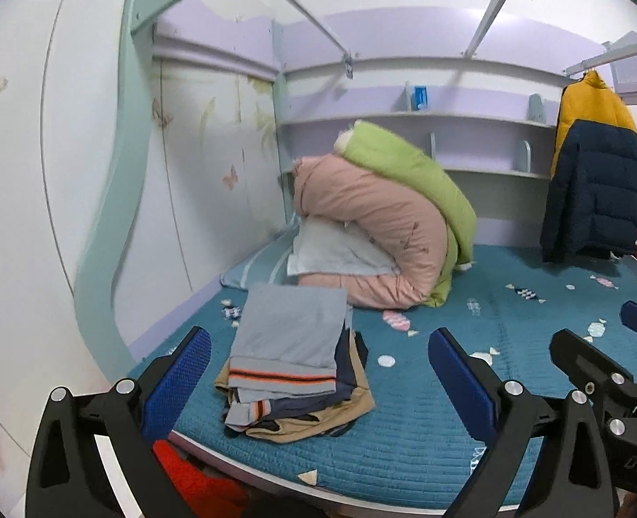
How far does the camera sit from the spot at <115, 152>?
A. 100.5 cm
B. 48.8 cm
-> B
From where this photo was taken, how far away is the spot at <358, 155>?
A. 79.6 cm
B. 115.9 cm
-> A
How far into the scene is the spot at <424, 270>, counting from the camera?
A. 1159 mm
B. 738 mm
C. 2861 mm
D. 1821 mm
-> B
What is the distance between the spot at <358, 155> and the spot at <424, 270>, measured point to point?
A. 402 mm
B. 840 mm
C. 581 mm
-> A
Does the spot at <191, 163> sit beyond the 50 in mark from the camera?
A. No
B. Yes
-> A
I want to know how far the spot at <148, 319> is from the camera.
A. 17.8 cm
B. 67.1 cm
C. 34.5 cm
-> B
